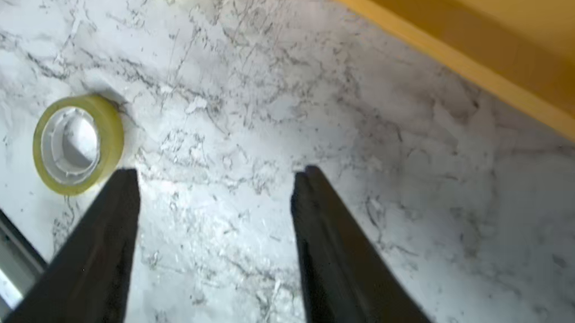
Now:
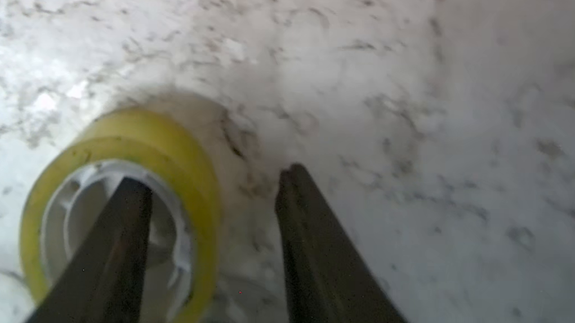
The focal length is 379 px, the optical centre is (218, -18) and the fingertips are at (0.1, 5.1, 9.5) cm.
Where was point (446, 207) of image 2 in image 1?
[495, 283]
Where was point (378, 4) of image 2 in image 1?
[460, 155]
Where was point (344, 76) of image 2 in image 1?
[438, 192]
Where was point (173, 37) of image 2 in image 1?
[342, 149]
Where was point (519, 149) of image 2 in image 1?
[541, 258]
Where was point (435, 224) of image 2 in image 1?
[488, 292]
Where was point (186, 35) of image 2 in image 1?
[350, 149]
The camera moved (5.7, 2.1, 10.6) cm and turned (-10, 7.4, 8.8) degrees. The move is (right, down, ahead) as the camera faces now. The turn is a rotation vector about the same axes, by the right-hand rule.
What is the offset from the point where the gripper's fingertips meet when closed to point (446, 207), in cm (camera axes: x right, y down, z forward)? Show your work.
In image 1: (495, 283)
Lens distortion: small, but non-square pixels can throw off triangulation
Depth by eye ≈ 9.5 cm
Right of the camera ≈ 5.7 cm
Down from the camera ≈ 5.3 cm
Offset = (right, down, depth) - fingertips = (5.7, 5.3, 9.5) - (0.1, 5.1, 9.5) = (5.6, 0.2, 0.0) cm
Between the fingers? no
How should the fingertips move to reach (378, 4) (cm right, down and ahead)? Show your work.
In image 1: (460, 155)
Lens distortion: small, but non-square pixels can throw off triangulation
Depth by eye ≈ 9.8 cm
Right of the camera = (x - centre x) × depth / focal length = (378 - 218) × 9.8 / 379 = 4.1 cm
Down from the camera = (y - centre y) × depth / focal length = (4 - (-18)) × 9.8 / 379 = 0.6 cm
Offset = (right, down, depth) - fingertips = (4.1, 0.6, 9.8) - (0.1, 5.1, 9.5) = (4.0, -4.5, 0.3) cm
Between the fingers? no
